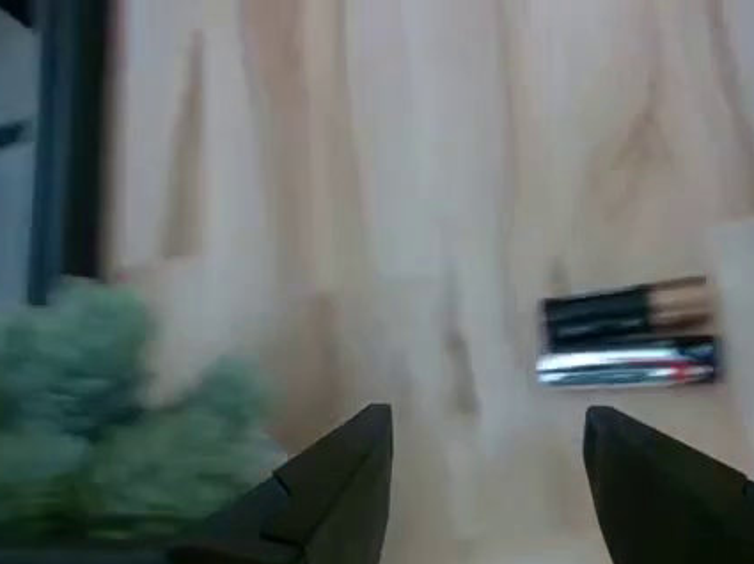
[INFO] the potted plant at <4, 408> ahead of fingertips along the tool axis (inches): 1.1
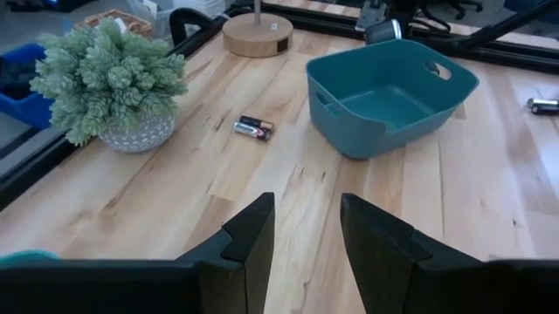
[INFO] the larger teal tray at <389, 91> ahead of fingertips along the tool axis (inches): 14.9
